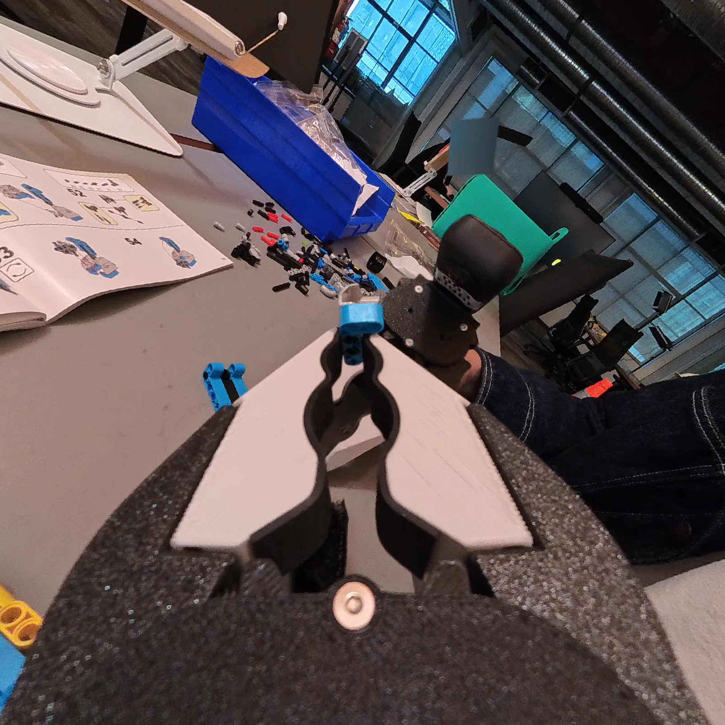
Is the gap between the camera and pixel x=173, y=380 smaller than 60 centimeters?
Yes
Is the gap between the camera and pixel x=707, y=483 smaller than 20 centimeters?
No
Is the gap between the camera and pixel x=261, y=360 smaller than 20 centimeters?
No
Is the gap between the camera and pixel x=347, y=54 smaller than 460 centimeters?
Yes
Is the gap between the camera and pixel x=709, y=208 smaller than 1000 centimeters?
Yes
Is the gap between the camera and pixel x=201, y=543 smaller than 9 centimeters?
Yes
